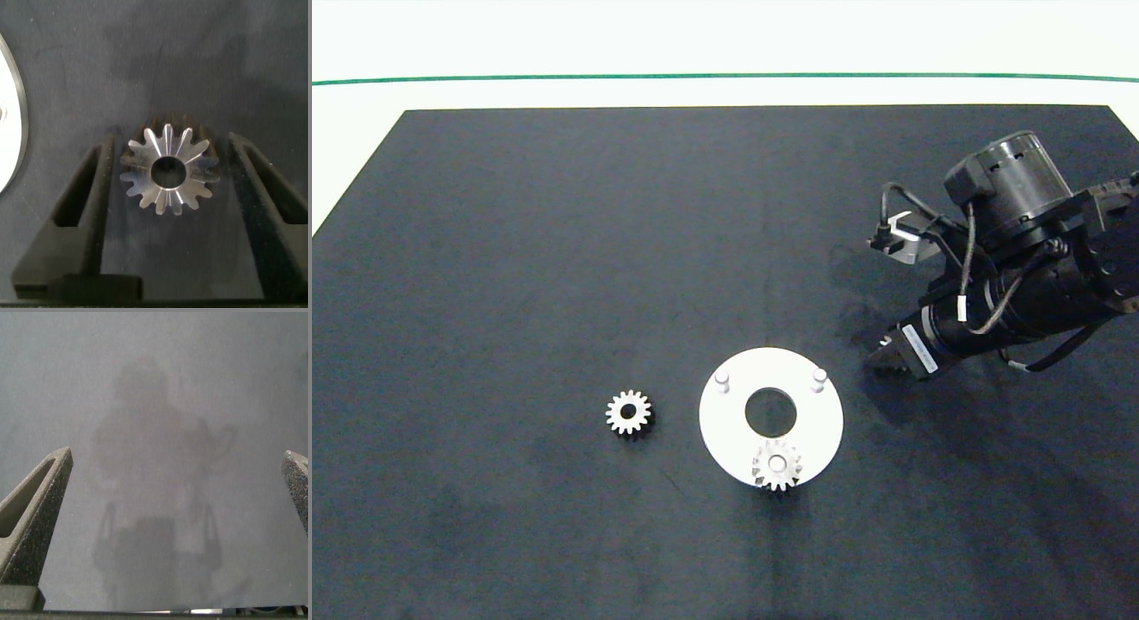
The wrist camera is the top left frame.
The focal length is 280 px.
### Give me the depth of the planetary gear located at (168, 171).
12.6 cm

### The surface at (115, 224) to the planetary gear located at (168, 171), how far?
5.5 cm

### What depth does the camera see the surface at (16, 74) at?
12.9 cm

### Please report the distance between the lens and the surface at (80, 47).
12.6 cm

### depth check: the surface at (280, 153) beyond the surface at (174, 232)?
No

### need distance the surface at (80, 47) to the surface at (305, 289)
12.2 cm

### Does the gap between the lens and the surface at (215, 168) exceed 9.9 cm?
Yes

